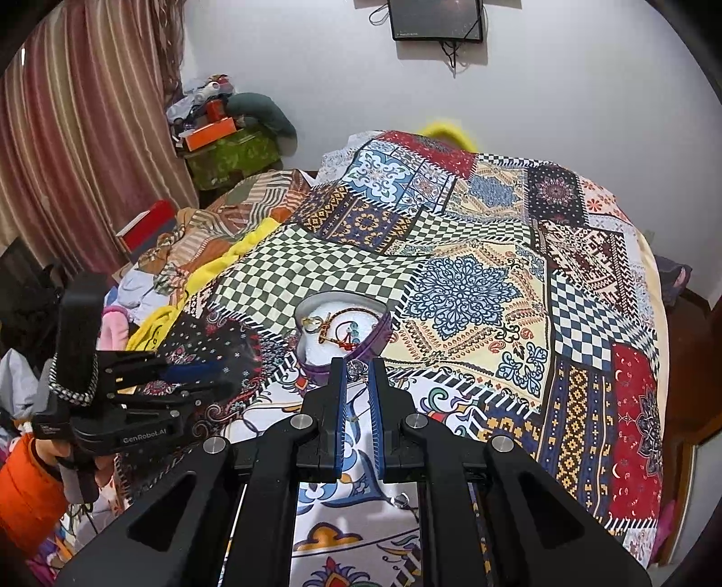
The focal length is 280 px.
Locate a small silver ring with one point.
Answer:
[356,367]

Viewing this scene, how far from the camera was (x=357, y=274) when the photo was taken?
0.36 m

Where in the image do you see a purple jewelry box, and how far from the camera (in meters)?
(379, 337), 0.264 meters

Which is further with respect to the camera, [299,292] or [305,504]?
[299,292]

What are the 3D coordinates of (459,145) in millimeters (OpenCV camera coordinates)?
(521, -740, 1127)

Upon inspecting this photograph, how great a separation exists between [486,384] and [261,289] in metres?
0.29

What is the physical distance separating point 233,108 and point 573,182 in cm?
154.4

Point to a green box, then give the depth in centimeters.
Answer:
(230, 156), 128.5 centimeters

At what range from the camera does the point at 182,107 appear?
4.031ft

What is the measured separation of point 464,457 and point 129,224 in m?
1.37

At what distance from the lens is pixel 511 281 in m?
0.28

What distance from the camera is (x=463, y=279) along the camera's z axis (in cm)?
31.9

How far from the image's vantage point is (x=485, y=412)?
187 mm

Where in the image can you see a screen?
(435, 20)

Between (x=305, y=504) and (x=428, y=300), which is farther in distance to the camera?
(x=428, y=300)

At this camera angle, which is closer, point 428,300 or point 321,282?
point 428,300

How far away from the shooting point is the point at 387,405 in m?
0.09

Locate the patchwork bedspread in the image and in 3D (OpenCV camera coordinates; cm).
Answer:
(474, 280), at (14.8, -2.2, 31.4)

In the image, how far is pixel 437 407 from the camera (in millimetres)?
196

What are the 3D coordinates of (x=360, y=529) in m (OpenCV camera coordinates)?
(0.006, 0.146, 0.131)

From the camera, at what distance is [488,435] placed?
0.17 metres

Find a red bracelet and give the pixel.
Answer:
(336, 327)

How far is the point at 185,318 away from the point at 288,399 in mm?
257
